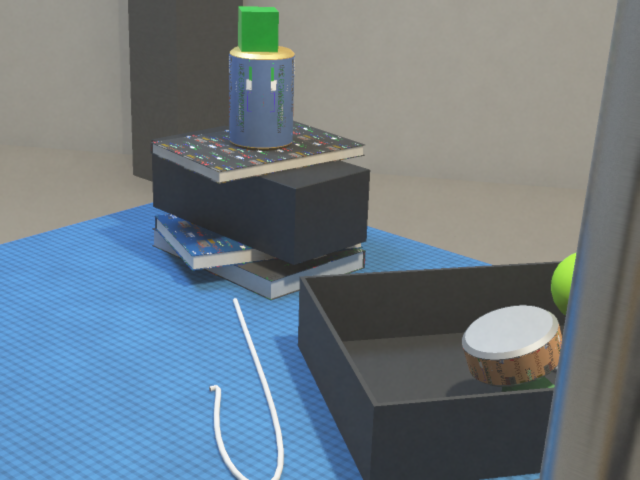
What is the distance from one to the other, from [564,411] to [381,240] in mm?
869

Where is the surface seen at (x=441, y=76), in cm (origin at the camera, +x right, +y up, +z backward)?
(45.8, 61.6, -390.7)

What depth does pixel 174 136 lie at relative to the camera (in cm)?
128.9

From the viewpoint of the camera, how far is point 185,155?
1159mm

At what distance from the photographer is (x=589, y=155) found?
3.919 m

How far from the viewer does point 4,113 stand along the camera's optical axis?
166.91 inches

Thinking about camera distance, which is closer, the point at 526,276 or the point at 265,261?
the point at 526,276

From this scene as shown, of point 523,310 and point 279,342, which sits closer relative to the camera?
point 523,310

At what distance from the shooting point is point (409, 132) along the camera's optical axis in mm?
3999

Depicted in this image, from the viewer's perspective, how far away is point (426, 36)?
3.866m

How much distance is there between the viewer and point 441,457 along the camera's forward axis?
80.9 centimetres

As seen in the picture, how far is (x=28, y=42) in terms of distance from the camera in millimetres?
4121

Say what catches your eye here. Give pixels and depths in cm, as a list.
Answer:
- can (261, 99): 116.4 cm

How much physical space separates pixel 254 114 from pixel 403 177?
289.7 centimetres

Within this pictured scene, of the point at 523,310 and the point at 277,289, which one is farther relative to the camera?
the point at 277,289

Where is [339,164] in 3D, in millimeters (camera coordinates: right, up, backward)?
(22, 87, -1196)

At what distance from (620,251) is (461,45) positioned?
352.1 centimetres

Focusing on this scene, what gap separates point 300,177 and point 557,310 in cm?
31.1
